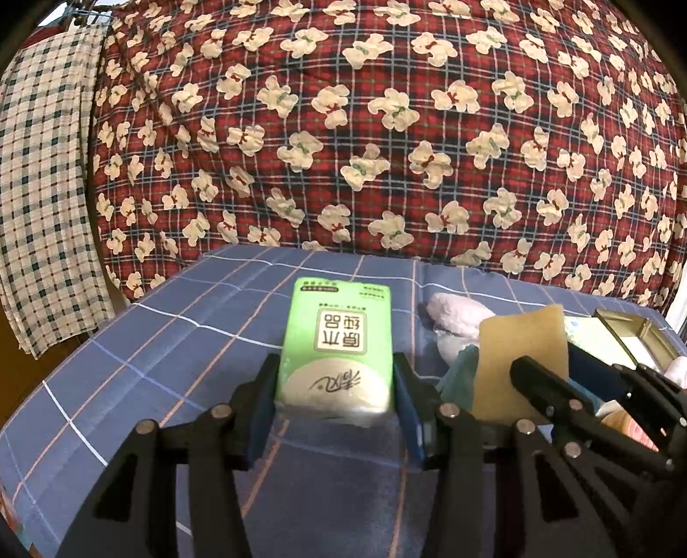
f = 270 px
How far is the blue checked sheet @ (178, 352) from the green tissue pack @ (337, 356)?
~20.2 centimeters
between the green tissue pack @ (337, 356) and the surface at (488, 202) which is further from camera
the surface at (488, 202)
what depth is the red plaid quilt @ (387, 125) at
~35.1 centimeters
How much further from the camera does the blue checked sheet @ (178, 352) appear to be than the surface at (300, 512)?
~11.3 centimeters
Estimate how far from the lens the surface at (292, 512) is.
~10.7 centimeters
